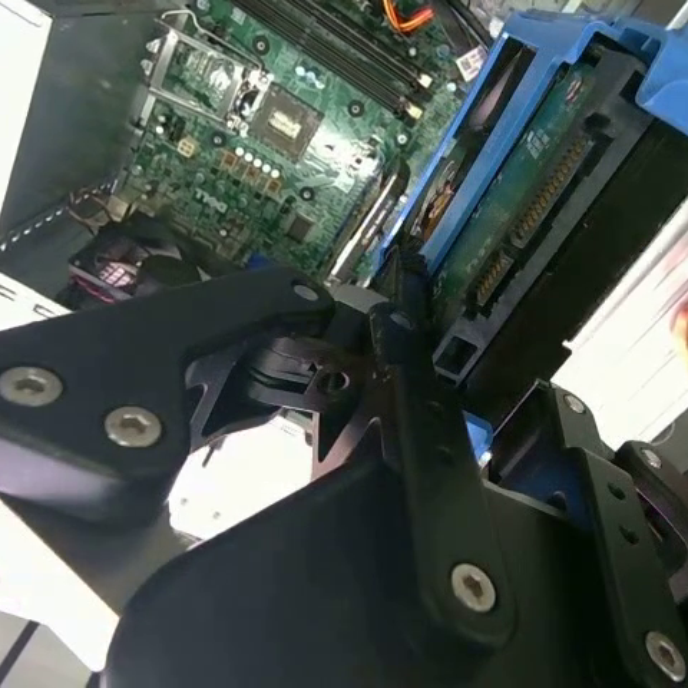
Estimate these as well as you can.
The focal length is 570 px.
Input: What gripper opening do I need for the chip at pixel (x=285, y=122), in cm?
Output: Approximately 4.1 cm
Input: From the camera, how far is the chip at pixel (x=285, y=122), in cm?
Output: Approximately 41.0 cm
